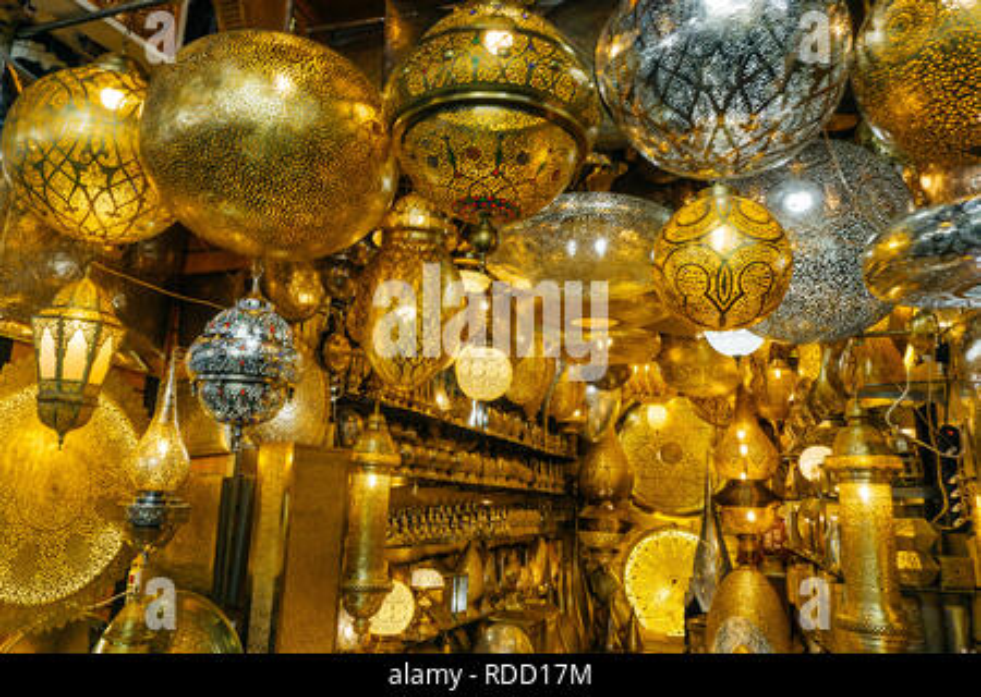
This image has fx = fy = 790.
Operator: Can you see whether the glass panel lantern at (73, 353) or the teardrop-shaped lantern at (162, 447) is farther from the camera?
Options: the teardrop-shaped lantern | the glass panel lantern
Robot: the teardrop-shaped lantern
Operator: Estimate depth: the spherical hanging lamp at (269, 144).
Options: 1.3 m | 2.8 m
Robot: 1.3 m
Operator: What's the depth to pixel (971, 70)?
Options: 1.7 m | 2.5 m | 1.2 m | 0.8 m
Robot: 1.2 m
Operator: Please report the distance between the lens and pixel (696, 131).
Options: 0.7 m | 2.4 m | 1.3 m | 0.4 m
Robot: 1.3 m
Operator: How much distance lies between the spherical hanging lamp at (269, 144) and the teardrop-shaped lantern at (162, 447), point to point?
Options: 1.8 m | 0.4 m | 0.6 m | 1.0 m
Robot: 1.0 m
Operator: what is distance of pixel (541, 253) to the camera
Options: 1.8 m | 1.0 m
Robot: 1.8 m
